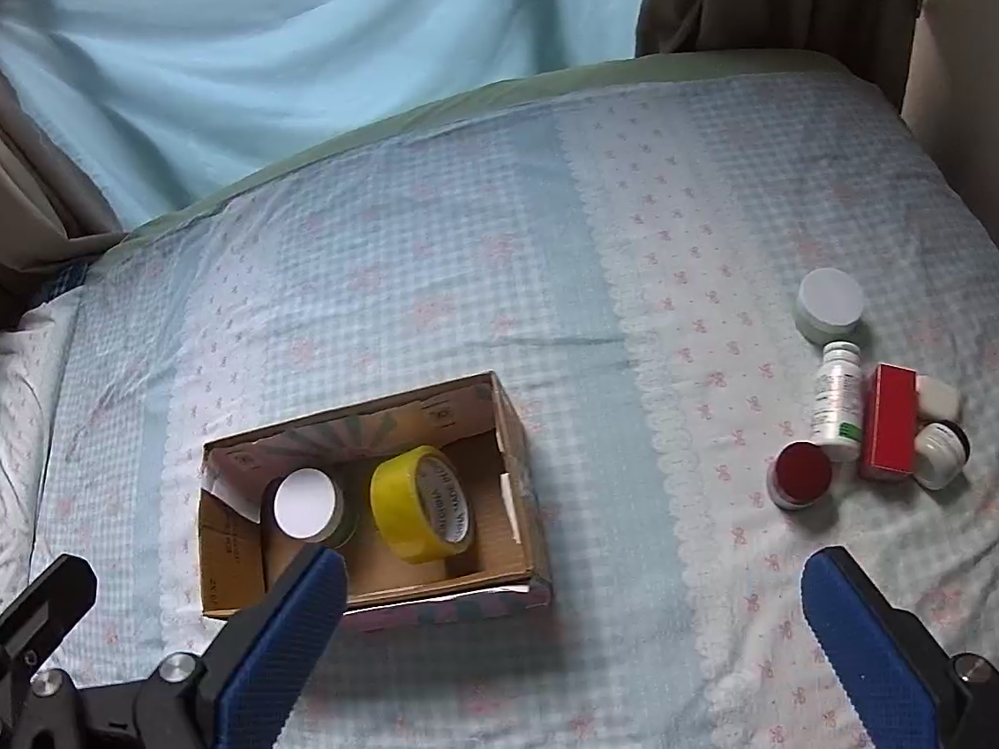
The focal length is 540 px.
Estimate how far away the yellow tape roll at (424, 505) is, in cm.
44.4
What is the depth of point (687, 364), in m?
0.52
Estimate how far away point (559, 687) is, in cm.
41.3
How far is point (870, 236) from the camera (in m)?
0.55
